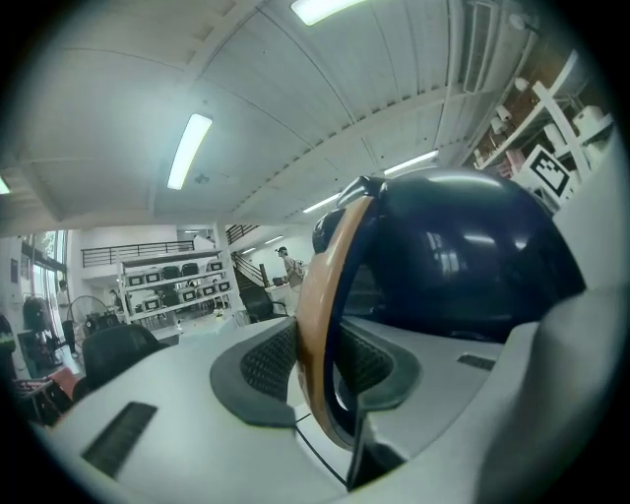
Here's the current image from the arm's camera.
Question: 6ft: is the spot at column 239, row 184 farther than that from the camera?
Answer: yes

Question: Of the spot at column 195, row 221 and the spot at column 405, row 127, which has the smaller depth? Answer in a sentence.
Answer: The spot at column 405, row 127 is closer.

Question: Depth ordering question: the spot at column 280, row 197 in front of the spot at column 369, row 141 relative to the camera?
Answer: no

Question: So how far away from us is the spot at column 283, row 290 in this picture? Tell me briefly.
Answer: 10.9ft from the camera.

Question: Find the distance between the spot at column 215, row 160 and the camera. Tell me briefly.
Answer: Estimated at 5.6ft.

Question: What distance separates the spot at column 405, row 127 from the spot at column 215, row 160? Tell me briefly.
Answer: Best guess: 10.1ft.

